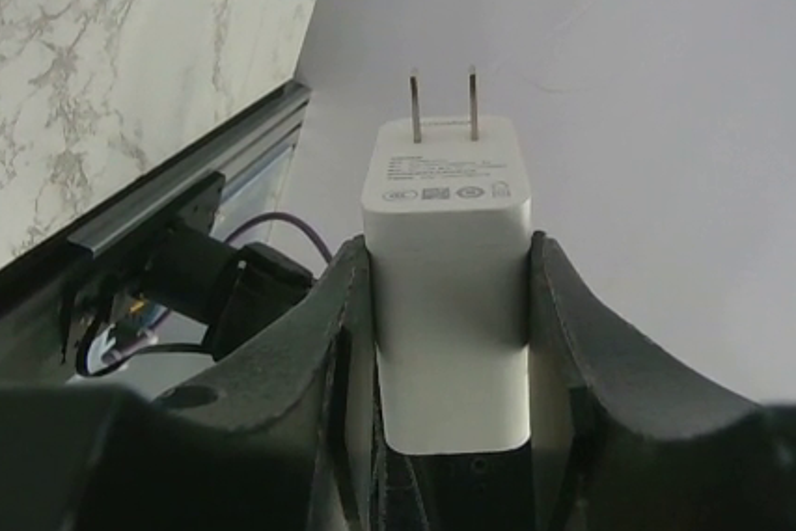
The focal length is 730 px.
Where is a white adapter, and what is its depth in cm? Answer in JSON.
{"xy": [446, 196], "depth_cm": 13.1}
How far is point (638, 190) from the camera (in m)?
0.801
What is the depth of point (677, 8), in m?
0.722
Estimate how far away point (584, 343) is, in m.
0.089
